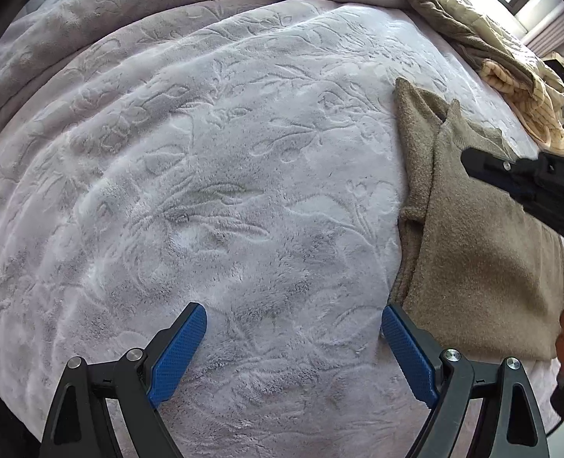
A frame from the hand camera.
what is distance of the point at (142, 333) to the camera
Approximately 11.2 centimeters.
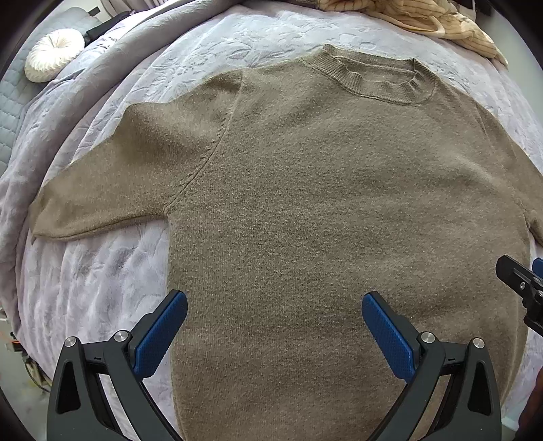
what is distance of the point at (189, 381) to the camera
Approximately 14.0 centimeters.
